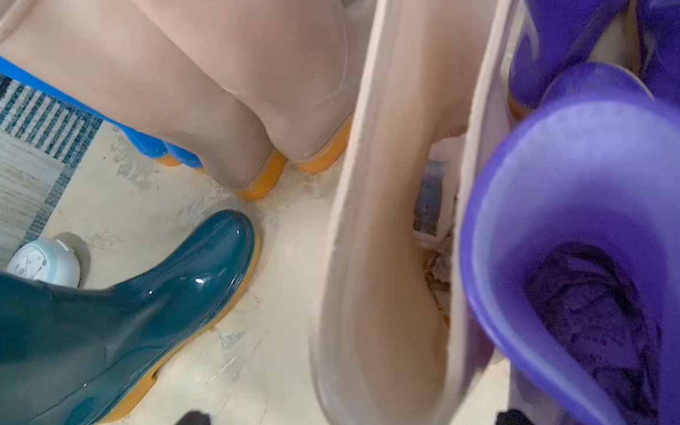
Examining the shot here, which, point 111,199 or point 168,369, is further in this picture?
point 111,199

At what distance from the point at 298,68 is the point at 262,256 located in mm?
192

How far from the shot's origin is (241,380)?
0.381m

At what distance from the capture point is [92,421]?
15.02 inches

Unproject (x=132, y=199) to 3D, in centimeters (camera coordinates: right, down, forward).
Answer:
(-27.4, -1.6, 52.8)

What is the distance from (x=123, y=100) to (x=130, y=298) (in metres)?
0.162

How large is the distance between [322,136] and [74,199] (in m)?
0.401

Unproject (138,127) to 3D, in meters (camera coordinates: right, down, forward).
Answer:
(-0.163, -0.064, 0.324)

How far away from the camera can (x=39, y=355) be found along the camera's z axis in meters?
0.292

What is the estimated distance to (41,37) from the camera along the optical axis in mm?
241

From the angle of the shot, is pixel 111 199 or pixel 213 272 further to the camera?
pixel 111 199

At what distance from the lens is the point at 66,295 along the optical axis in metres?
0.303

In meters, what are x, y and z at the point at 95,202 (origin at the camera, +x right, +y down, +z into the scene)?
(-0.336, -0.013, 0.552)

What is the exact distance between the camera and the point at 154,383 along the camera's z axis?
413 mm

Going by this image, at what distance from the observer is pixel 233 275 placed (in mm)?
398

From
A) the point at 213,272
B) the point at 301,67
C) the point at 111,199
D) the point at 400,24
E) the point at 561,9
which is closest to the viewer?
the point at 400,24

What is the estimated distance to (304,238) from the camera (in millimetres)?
416

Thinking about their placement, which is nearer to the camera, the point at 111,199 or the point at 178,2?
the point at 178,2

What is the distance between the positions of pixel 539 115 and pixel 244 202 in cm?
42.2

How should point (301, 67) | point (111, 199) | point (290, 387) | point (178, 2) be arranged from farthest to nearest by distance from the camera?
point (111, 199)
point (290, 387)
point (301, 67)
point (178, 2)

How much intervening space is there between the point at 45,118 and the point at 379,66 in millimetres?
647

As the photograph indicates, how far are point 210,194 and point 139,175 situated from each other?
130mm

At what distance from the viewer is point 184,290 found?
1.243ft
